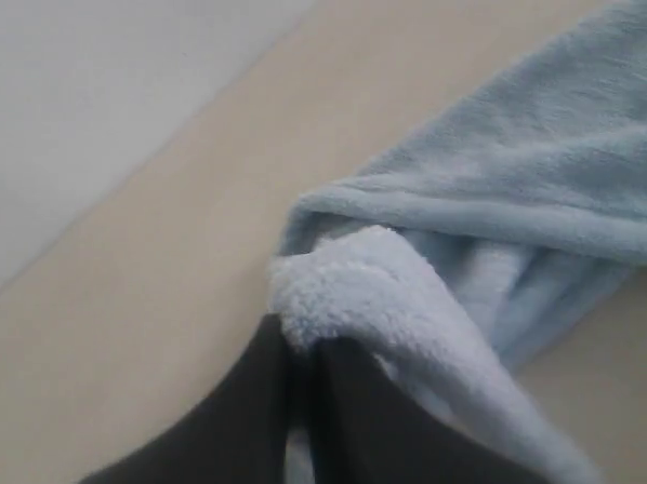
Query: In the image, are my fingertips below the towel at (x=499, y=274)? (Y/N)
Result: Y
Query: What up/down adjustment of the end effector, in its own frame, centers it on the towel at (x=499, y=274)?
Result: 4.5 cm down
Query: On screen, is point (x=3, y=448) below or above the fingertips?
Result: below
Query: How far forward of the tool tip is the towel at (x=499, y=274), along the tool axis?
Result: approximately 15.3 cm
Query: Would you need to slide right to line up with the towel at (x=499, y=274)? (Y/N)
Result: Y
